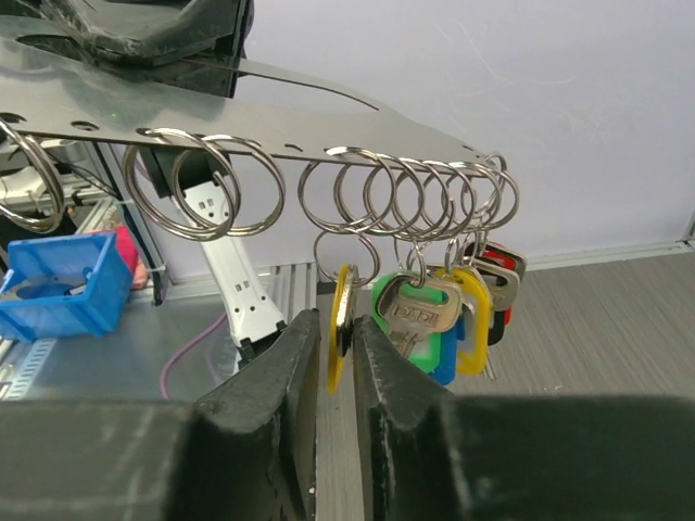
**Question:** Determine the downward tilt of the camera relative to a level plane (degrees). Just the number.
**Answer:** 38

